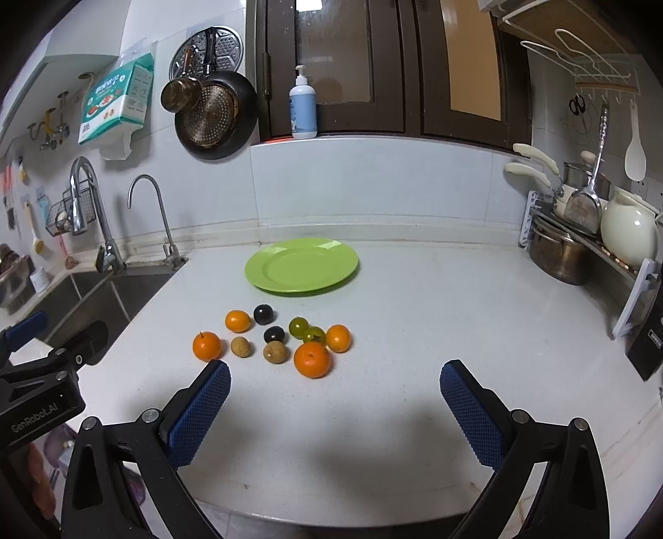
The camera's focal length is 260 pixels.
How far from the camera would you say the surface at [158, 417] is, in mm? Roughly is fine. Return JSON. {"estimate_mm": 61}
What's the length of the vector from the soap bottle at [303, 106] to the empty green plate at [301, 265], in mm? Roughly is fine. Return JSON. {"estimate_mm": 354}
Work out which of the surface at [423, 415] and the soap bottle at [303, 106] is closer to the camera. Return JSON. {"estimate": "surface at [423, 415]"}
